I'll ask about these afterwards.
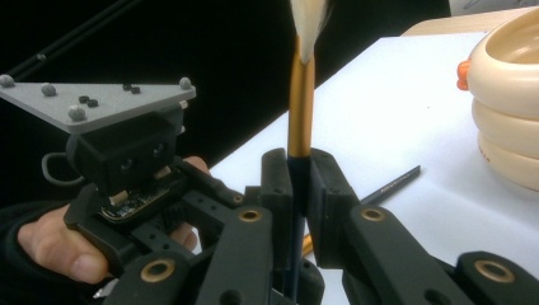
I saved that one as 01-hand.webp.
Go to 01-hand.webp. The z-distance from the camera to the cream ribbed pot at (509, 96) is 16.0 cm.
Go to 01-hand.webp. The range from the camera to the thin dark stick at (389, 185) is 25.6 cm.
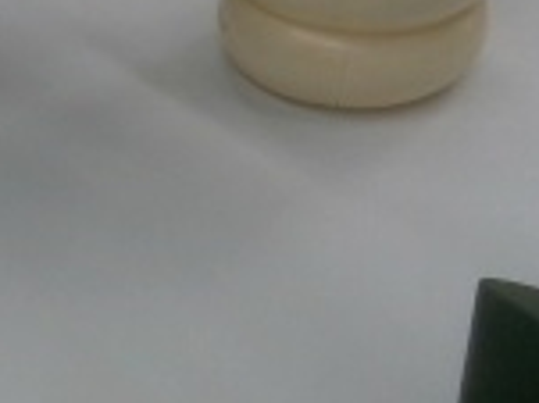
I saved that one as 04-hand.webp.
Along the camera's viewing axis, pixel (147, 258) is 24.4 cm out.
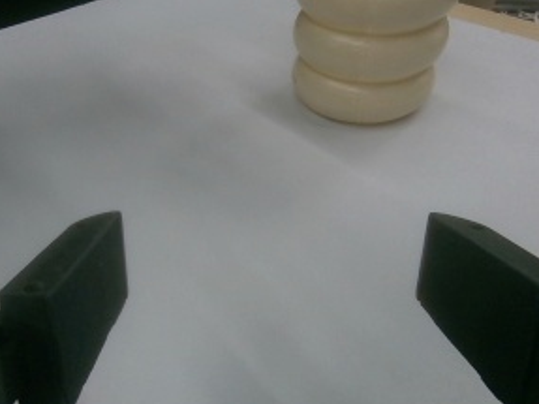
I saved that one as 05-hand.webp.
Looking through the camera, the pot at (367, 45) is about 25.6 cm away.
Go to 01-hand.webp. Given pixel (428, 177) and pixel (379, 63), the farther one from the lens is pixel (379, 63).
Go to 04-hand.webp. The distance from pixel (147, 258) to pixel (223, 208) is 3.4 cm.
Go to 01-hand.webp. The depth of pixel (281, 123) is 48.0 cm.
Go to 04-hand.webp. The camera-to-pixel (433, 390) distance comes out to 21.6 cm.
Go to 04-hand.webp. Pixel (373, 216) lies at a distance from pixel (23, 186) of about 11.9 cm.
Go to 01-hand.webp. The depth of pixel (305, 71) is 8.2 cm.
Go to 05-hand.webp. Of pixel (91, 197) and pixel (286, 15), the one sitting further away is pixel (286, 15).
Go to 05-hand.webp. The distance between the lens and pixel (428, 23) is 25.2 cm.
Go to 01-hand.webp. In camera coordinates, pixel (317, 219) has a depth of 8.0 cm.
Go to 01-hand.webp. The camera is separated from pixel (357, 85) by 44.5 cm.
